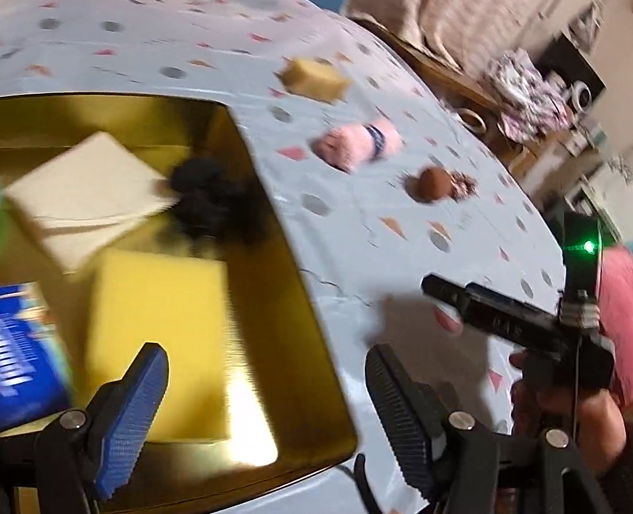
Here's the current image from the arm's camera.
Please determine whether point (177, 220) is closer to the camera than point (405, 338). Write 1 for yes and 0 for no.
1
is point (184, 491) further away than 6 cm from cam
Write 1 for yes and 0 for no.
1
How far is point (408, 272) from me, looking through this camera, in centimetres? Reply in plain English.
34.1 cm.
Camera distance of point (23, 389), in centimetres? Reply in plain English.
Roughly 10.7 cm from the viewpoint.
